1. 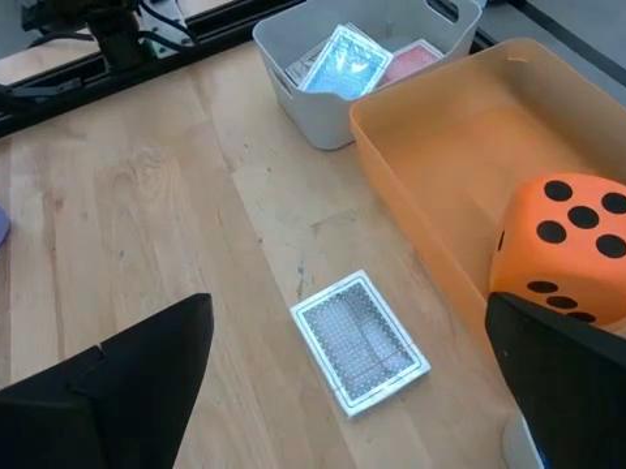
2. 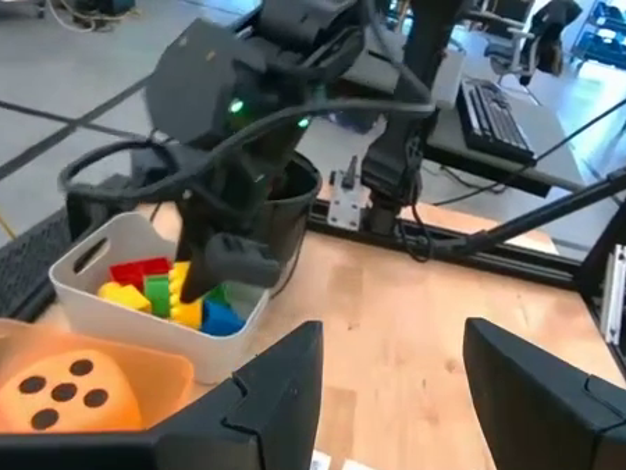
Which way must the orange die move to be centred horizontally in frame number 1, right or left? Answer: Left.
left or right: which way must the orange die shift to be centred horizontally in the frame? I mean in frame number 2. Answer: Right.
